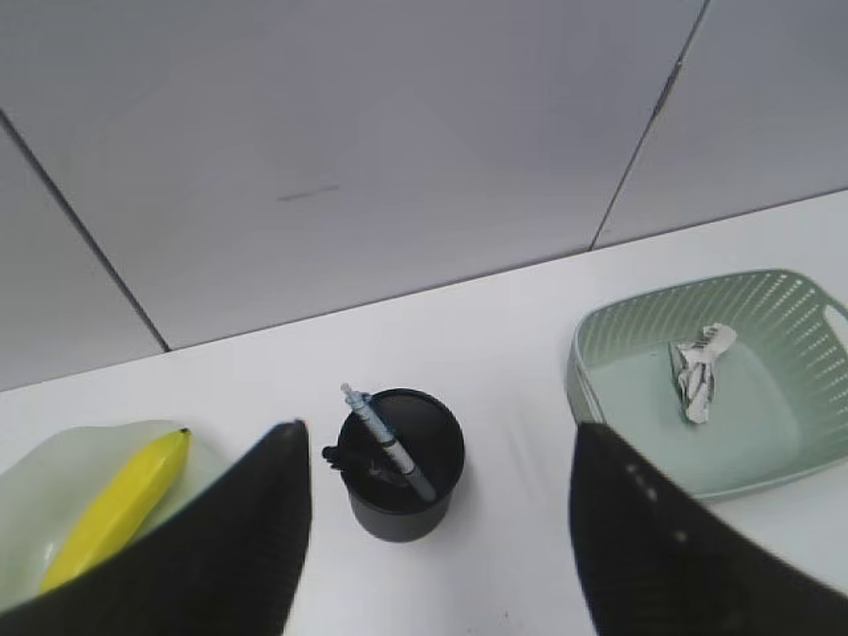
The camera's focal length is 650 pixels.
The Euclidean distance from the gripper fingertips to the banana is 40.0 centimetres.
